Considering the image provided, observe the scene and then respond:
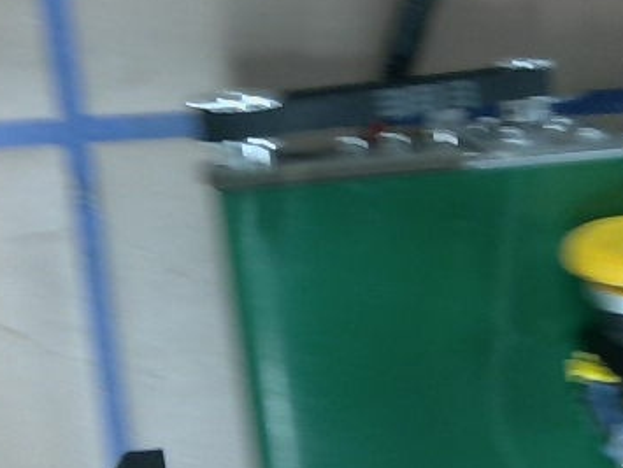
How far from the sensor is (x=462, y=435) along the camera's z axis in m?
0.278

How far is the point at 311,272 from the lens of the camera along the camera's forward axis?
0.258m

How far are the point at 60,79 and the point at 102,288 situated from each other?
0.274ft

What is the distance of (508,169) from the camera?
0.254m

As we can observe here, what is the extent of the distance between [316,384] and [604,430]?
101mm

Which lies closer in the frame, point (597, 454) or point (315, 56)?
point (597, 454)

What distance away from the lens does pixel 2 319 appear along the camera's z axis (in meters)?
0.330

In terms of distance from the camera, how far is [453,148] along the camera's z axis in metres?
0.254

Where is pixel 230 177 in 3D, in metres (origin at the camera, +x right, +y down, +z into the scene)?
(-0.024, -0.017, 0.248)

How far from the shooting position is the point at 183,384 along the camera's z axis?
343 mm

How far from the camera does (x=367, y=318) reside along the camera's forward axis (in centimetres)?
26.4

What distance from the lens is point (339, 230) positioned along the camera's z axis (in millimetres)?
255

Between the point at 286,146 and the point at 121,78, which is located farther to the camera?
the point at 121,78

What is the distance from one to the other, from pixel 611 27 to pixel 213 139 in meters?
0.172

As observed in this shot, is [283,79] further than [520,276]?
Yes

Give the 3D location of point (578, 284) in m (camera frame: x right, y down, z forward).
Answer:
(0.088, 0.017, 0.267)

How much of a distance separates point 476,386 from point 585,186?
7.5cm

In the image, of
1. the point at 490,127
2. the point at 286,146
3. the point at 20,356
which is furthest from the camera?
the point at 20,356

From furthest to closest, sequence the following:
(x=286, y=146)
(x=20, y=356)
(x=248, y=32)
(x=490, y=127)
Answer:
1. (x=20, y=356)
2. (x=248, y=32)
3. (x=490, y=127)
4. (x=286, y=146)

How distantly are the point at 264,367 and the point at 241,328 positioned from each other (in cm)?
1.5

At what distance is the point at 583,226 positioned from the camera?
0.856 ft

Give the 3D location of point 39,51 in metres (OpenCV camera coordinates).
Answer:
(-0.100, -0.068, 0.301)

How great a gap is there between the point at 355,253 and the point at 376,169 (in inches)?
1.10
